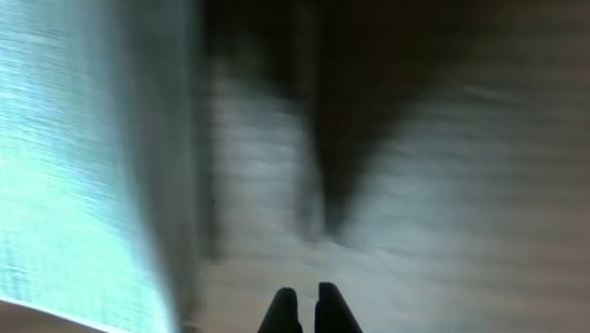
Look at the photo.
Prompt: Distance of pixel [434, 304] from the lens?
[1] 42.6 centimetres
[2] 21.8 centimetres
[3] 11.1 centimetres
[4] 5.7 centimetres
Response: [3] 11.1 centimetres

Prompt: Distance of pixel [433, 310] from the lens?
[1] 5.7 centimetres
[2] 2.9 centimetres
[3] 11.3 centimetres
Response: [3] 11.3 centimetres

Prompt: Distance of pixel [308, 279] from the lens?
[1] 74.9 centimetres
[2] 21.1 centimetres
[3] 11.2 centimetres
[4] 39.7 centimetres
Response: [3] 11.2 centimetres

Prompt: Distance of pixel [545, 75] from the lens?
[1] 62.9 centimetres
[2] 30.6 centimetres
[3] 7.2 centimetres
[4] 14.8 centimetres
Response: [3] 7.2 centimetres

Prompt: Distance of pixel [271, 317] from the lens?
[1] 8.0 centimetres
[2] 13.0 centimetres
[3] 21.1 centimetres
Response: [1] 8.0 centimetres

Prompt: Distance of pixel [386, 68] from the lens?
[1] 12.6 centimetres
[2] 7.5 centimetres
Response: [2] 7.5 centimetres

